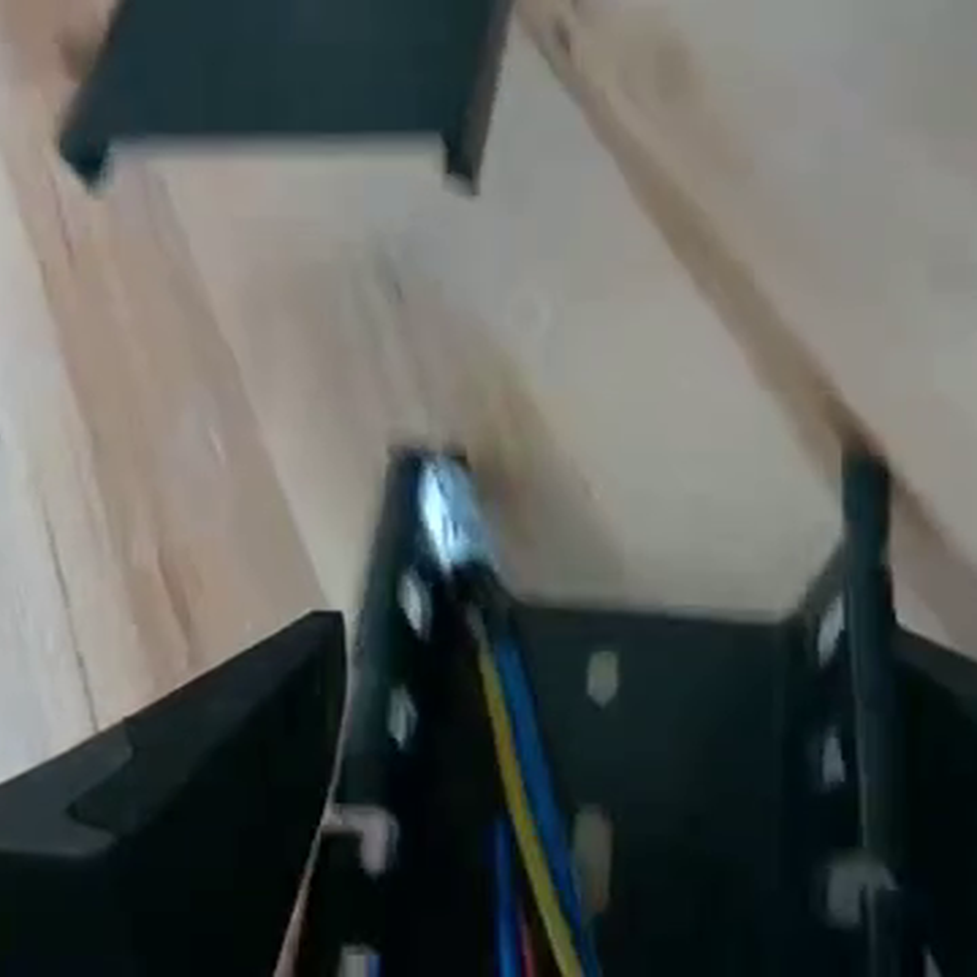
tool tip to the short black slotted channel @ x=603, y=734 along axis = 6 millimetres
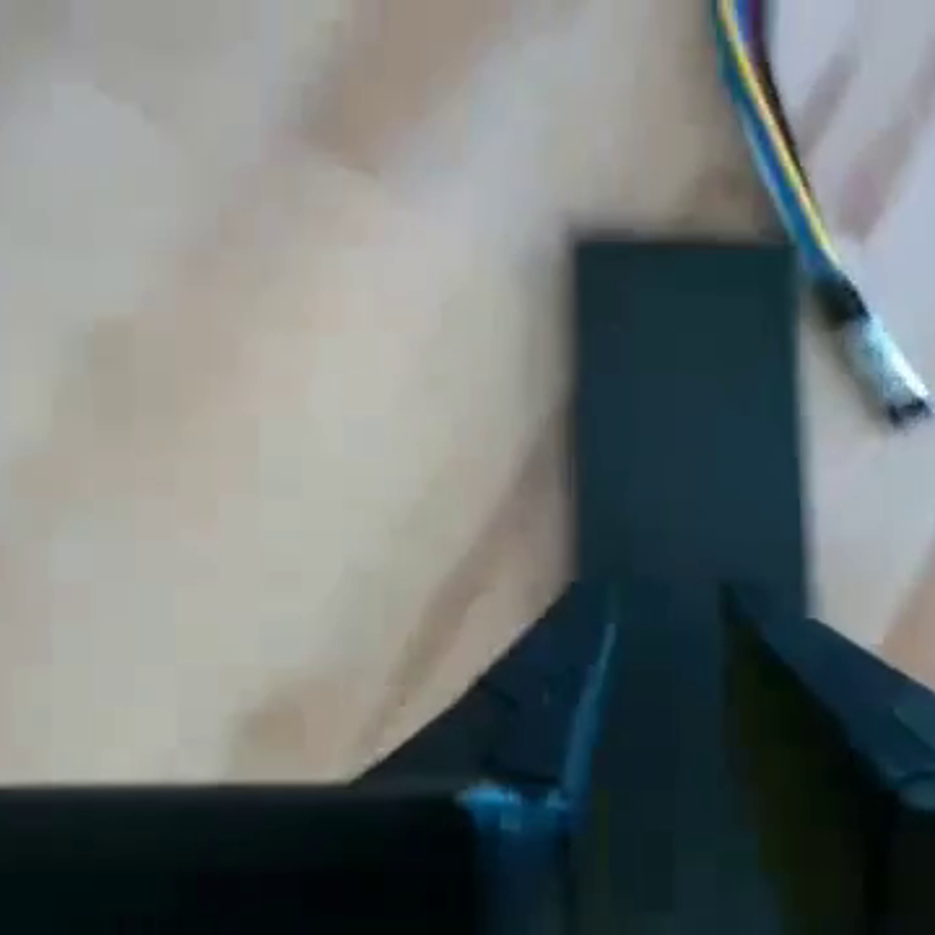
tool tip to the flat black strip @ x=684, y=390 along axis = 73 millimetres
